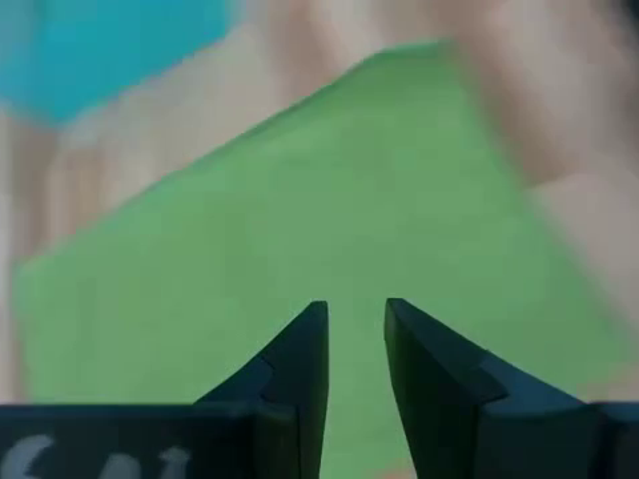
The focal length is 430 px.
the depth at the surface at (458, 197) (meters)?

The surface at (458, 197) sits about 0.23 m away.

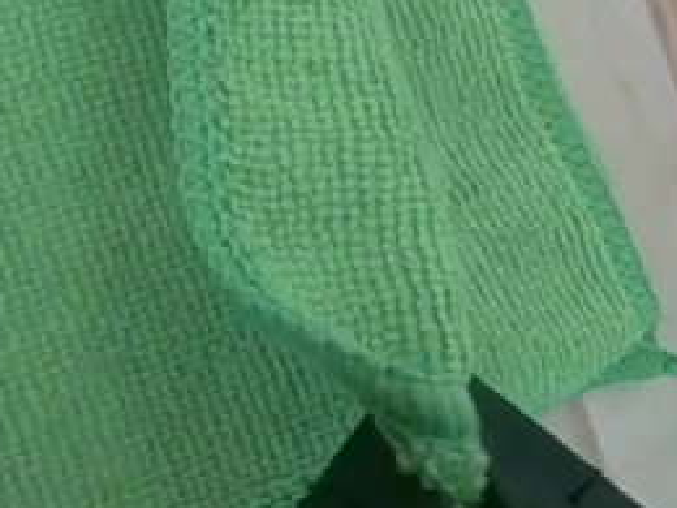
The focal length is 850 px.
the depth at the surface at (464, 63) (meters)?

The surface at (464, 63) sits about 0.15 m away.

